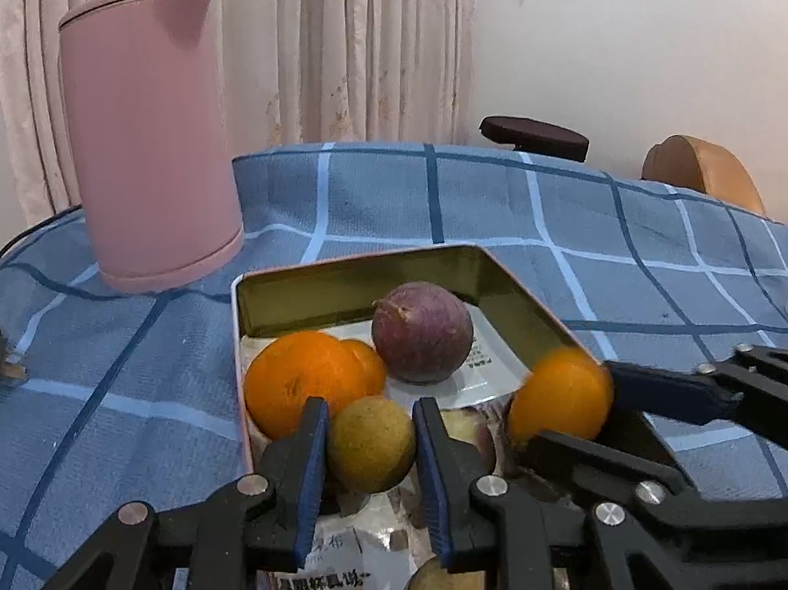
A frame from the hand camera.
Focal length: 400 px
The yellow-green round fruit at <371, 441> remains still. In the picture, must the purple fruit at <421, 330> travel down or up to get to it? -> down
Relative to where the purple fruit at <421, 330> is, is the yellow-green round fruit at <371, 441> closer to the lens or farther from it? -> closer
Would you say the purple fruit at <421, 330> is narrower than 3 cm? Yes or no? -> no
